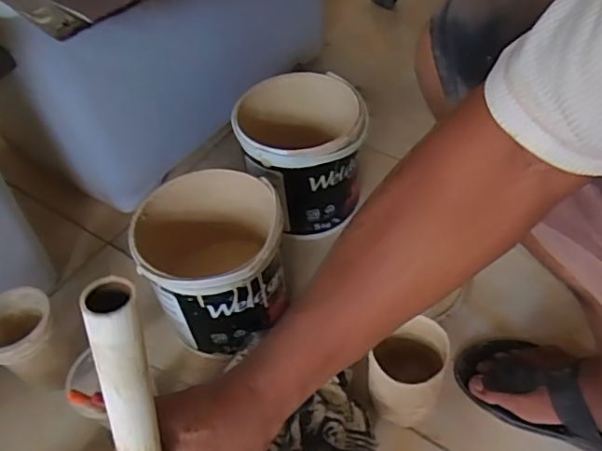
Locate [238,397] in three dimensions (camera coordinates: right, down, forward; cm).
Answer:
(-3.9, 10.7, 34.9)

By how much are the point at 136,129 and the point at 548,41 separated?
0.872m

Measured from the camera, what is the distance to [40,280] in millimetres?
761

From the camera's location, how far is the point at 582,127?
30.0 cm

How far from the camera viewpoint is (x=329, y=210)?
0.822 m

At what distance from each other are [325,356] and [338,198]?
472mm

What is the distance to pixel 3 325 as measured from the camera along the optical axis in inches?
26.02

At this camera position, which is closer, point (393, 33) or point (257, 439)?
point (257, 439)

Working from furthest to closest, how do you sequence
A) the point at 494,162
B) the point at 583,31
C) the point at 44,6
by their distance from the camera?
the point at 44,6, the point at 494,162, the point at 583,31

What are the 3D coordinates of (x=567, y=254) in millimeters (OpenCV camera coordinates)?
(217, 24, 456)

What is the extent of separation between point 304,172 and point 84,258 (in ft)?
1.239

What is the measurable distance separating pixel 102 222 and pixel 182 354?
1.043 ft

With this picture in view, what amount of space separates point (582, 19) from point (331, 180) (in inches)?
20.09

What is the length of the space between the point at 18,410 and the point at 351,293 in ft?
1.815

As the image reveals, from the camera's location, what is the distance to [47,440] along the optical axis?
2.220ft

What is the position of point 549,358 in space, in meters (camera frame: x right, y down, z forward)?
(0.306, 0.163, 0.688)

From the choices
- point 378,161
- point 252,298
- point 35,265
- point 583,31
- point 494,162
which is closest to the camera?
point 583,31

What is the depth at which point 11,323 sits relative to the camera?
0.678m

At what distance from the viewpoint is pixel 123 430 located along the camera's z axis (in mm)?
269

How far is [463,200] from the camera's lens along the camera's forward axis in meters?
0.339

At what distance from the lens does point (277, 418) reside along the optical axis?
354 mm

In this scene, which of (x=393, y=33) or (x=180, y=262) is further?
(x=393, y=33)

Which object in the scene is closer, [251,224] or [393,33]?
[251,224]
